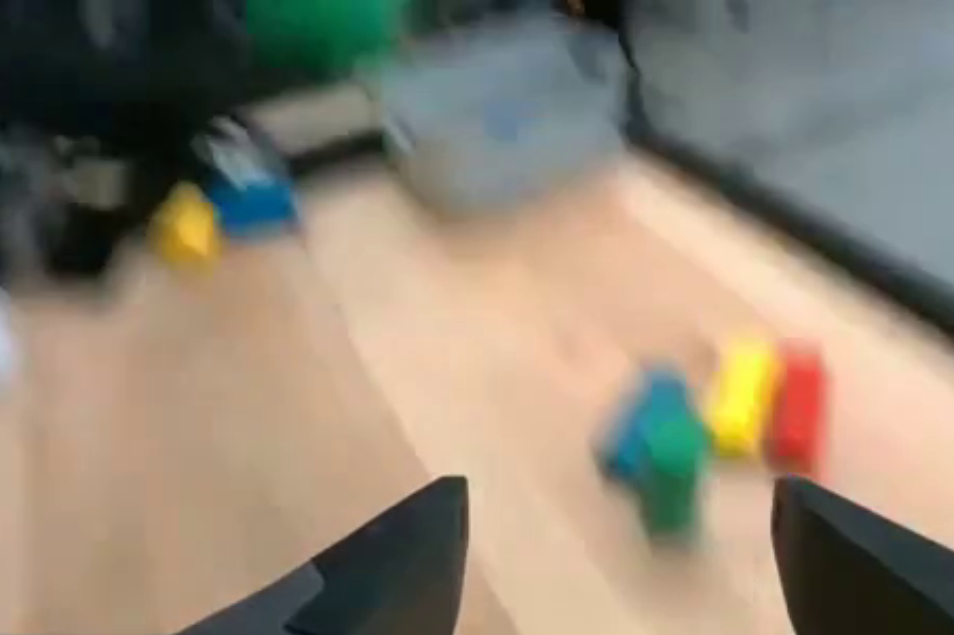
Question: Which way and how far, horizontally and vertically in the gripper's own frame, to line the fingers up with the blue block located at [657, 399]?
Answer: It's 4.3 cm to the right and 8.4 cm down in the gripper's frame.

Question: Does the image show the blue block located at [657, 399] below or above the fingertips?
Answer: The blue block located at [657, 399] appears above the fingertips in the image.

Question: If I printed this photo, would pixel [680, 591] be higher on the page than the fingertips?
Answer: No.

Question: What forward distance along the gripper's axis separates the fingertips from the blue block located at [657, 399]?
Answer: 25.0 cm or so.

